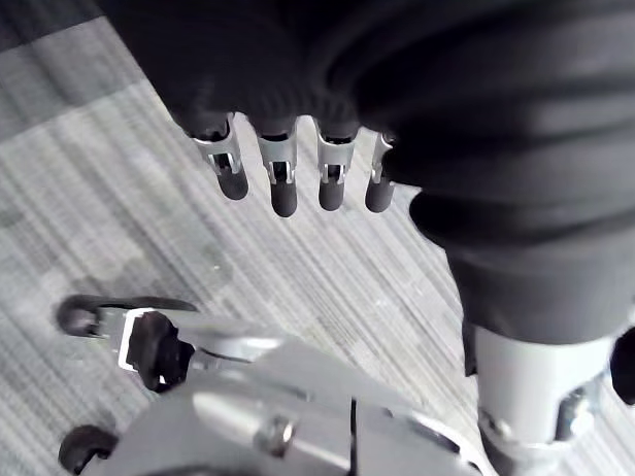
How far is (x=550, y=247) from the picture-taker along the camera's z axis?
7.7 centimetres

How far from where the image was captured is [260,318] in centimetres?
59.2

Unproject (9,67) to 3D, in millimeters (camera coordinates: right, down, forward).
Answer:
(-537, -297, 551)

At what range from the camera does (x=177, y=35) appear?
2.93 inches

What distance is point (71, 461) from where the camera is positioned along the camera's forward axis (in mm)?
491

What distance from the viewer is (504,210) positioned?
79 millimetres

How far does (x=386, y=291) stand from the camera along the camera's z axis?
2.167ft

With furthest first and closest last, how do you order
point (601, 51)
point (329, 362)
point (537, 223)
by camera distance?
point (329, 362), point (537, 223), point (601, 51)

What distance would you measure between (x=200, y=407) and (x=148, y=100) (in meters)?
0.648

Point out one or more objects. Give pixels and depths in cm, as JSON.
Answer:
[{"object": "grey striped floor", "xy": [106, 215], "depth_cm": 56.5}]

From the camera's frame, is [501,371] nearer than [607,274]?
No

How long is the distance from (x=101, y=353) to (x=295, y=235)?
0.394 m

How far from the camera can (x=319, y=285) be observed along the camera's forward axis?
0.627 meters

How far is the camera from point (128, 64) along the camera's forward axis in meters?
0.610

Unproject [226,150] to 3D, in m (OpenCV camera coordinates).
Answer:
(-0.042, -0.040, 0.146)

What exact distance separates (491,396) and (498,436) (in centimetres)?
2.6

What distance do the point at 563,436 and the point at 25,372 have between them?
700mm

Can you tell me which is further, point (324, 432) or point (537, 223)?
point (324, 432)
